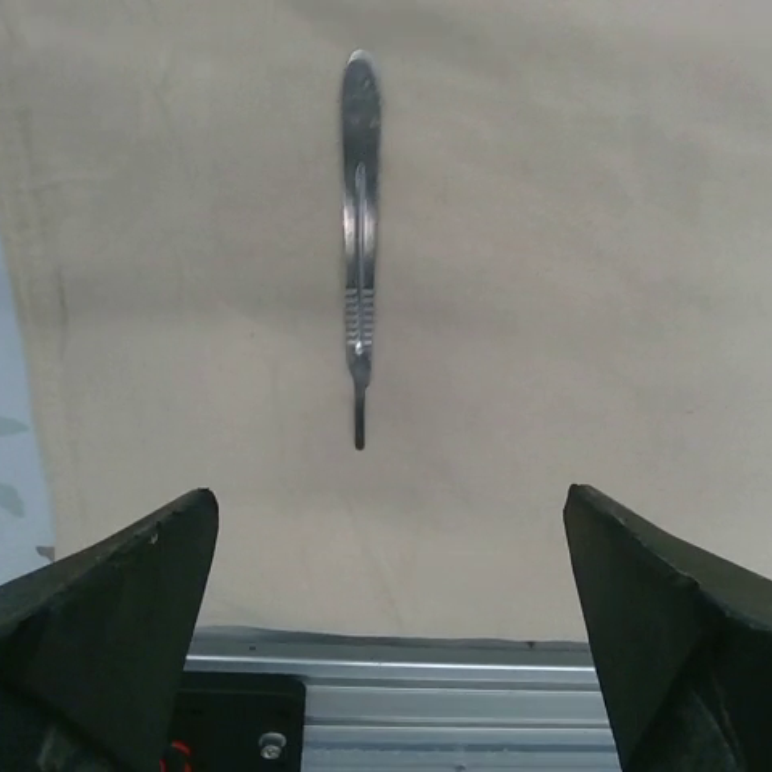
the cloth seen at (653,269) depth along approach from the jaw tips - 98 millimeters
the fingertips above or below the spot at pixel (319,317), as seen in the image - Below
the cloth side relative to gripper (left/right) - Right
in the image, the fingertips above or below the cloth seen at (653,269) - Below
